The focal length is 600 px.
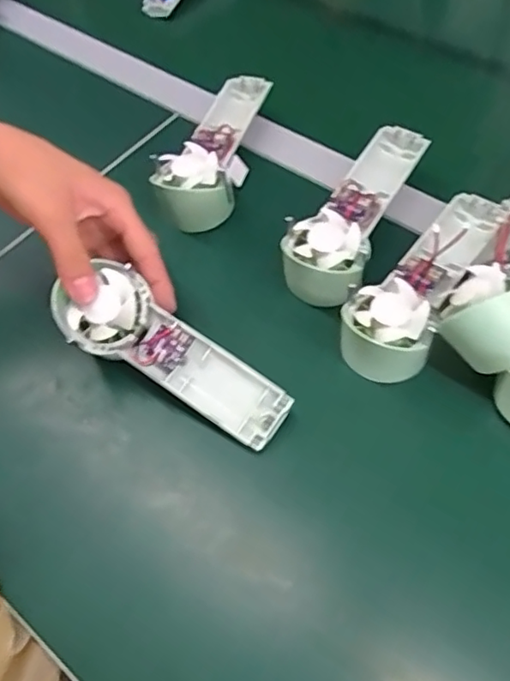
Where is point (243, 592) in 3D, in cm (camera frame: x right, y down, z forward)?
(-1.4, 32.2, 77.1)

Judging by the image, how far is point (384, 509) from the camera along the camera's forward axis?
72.8 centimetres

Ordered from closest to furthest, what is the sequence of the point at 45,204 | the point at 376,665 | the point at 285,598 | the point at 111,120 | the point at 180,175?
the point at 45,204
the point at 180,175
the point at 111,120
the point at 376,665
the point at 285,598

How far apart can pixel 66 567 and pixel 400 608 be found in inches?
16.51

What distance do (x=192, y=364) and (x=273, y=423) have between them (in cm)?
7.0

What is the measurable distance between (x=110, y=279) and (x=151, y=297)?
0.101 ft

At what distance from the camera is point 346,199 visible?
0.474m

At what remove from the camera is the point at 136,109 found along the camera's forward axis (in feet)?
2.041

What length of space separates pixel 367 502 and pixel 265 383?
0.398 meters

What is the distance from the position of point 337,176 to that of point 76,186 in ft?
0.854

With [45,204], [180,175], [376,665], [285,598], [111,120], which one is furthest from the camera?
[285,598]

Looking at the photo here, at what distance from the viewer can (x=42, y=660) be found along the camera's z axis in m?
0.391

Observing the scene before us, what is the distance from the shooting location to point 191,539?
31.55 inches

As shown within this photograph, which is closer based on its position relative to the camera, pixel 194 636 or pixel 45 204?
pixel 45 204

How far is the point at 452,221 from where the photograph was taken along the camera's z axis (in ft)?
1.574

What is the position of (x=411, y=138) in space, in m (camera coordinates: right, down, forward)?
(0.132, -0.171, 0.508)

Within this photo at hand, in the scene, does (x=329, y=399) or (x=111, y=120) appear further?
(x=329, y=399)

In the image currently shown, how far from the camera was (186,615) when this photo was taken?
2.516 ft

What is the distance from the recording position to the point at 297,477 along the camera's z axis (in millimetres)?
779

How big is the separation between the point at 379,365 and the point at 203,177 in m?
0.216

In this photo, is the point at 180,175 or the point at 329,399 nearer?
the point at 180,175

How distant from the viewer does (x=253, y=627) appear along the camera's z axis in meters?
0.751

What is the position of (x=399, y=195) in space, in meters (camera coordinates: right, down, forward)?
(0.128, -0.128, 0.529)
